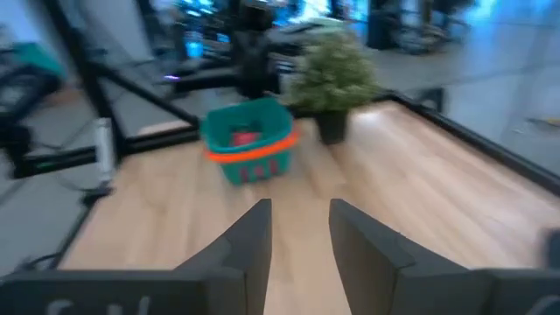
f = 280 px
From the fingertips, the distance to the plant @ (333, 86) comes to 427 millimeters.
